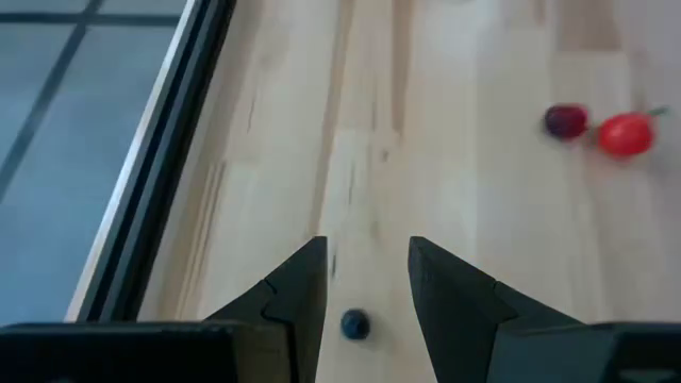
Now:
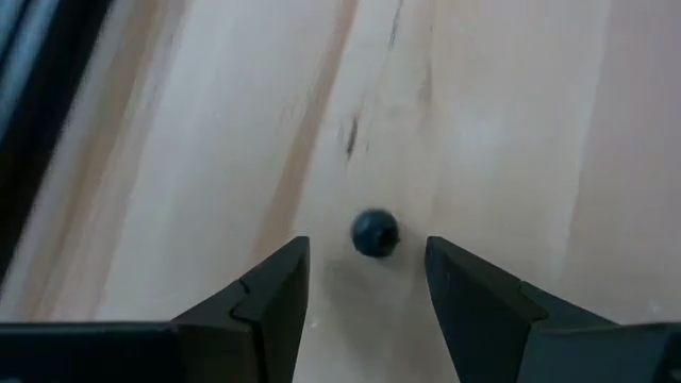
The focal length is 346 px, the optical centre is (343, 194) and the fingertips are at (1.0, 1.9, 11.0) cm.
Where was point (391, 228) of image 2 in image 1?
[365, 320]
